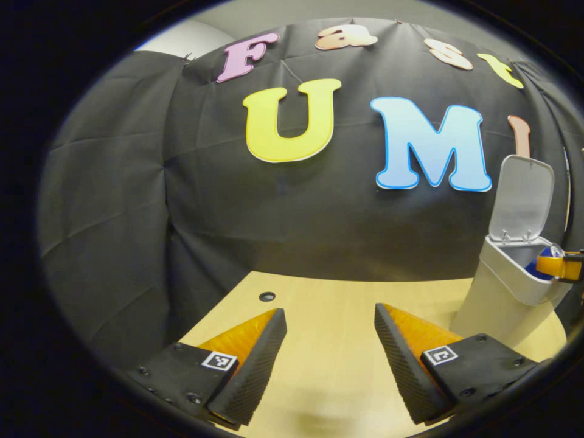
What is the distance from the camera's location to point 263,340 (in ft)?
0.303

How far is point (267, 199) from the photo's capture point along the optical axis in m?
0.639

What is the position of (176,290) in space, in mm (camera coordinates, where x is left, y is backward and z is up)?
(635, -836, -412)

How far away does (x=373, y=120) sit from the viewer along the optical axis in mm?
482

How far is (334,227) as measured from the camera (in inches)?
22.96

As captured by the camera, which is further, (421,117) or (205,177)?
(205,177)

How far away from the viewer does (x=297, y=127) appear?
1.841 feet

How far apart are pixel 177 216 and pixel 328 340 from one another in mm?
837

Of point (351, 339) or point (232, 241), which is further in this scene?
point (232, 241)

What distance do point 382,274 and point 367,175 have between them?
36.8 cm

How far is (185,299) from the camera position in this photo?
87.4 cm

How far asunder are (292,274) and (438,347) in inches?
25.03

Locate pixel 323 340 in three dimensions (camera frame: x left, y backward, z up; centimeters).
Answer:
(-6.8, -41.9, -36.9)

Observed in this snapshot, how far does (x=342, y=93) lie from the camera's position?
0.491 metres

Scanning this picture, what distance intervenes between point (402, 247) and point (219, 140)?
2.559 feet

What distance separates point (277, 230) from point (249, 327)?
540 millimetres

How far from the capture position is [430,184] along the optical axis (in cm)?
45.3

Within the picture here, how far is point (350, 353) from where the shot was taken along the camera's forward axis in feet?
1.178

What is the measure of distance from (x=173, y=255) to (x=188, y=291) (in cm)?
22.7

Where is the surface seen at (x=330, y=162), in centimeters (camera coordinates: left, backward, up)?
(-11.1, -55.2, 19.3)
